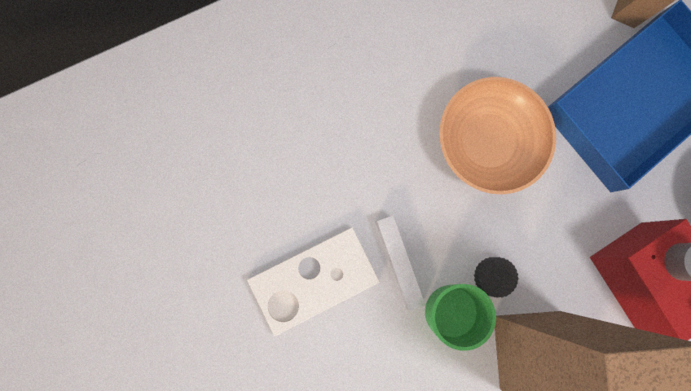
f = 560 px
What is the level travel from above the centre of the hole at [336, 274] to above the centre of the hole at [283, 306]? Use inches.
2.5 inches
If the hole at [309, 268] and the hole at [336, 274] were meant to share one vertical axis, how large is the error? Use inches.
1.2 inches
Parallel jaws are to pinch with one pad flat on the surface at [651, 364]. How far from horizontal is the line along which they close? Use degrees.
90°
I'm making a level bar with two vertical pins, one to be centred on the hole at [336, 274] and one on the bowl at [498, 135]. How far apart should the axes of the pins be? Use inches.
8.8 inches
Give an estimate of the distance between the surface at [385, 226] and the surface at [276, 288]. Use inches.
5.2 inches
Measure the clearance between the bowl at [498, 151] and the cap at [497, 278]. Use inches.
2.6 inches
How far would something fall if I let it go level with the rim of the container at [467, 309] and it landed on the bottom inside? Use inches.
1.7 inches
